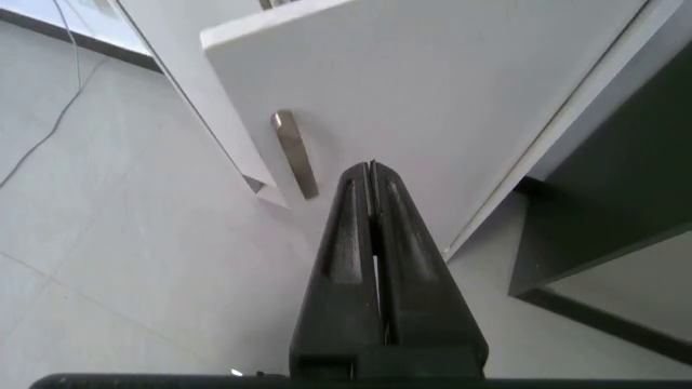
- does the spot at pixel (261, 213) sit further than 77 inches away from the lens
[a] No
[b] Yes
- a
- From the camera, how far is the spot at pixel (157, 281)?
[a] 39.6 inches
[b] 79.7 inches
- a
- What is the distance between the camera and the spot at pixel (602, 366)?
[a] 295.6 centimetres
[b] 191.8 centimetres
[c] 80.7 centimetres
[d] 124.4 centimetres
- c
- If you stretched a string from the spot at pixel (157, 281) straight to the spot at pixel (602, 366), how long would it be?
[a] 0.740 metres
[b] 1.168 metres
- b
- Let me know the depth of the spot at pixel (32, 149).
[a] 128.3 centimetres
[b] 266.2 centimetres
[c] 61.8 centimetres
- a
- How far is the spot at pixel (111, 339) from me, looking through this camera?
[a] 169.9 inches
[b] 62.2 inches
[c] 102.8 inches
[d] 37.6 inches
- d
